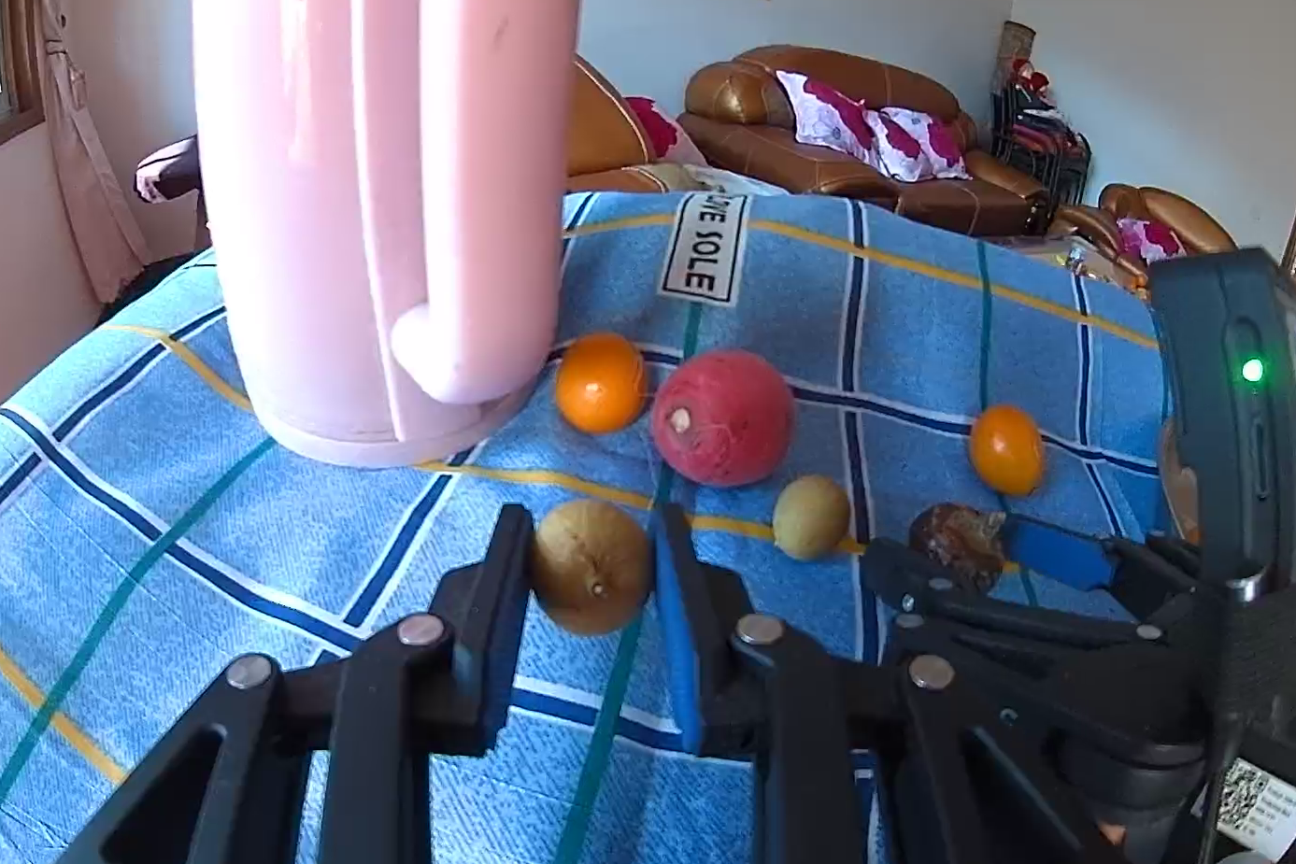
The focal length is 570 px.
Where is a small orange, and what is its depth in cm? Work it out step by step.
Position in the image: (598, 382)
Opposite edges: (600, 332), (600, 432)
Size in the image = 432 − 332 = 100 px
Actual size ≈ 3.8 cm
Distance = focal length × actual size ÷ size in the image = 570 × 3.8 ÷ 100 = 21.7 cm
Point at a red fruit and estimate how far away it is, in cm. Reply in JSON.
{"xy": [723, 416], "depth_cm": 18.4}
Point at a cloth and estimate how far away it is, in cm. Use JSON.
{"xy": [121, 533], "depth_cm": 14.4}
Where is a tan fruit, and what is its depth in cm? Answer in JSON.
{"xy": [593, 559], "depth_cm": 10.3}
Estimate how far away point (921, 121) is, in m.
2.339
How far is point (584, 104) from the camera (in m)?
1.051
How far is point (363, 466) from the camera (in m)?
0.201
